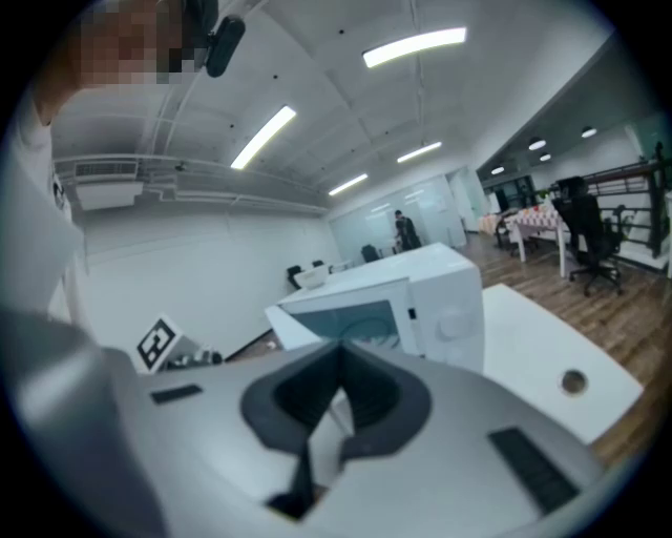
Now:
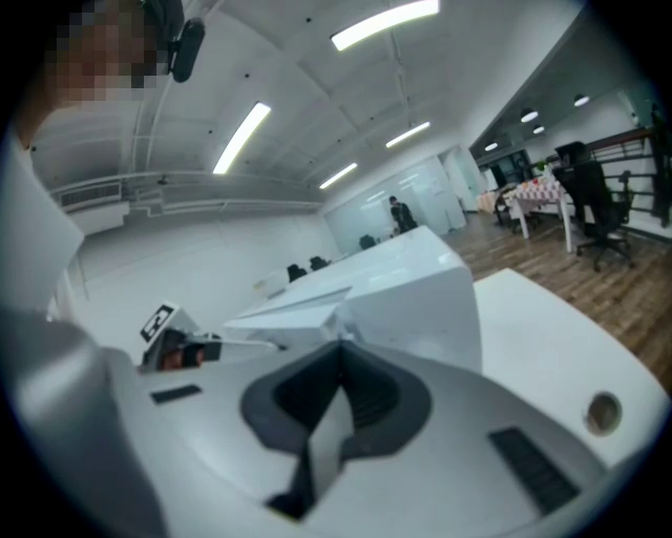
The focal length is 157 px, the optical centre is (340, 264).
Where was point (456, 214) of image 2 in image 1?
[457, 233]
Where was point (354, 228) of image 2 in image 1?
[357, 236]
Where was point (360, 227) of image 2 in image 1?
[363, 236]
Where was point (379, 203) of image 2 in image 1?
[384, 215]
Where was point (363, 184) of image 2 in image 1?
[370, 195]
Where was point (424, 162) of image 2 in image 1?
[432, 180]
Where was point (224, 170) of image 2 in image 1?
[241, 166]
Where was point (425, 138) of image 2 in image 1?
[435, 157]
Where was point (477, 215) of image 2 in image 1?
[477, 236]
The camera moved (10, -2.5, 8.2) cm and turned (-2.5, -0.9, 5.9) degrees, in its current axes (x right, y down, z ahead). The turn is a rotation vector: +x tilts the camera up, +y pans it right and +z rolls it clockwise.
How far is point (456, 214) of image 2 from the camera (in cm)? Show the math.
Match in image 1: (457, 233)
Lens distortion: too large to triangulate
Depth by eye ≈ 413.6 cm
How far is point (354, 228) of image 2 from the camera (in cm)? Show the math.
Match in image 1: (357, 236)
Lens distortion: small
Corrected for the turn = (357, 236) rotated by (2.5, 0.9, -5.9) degrees = (356, 227)
Shift in x = 356 − 354 = 2 px, too small to triangulate
Depth by eye ≈ 554.8 cm
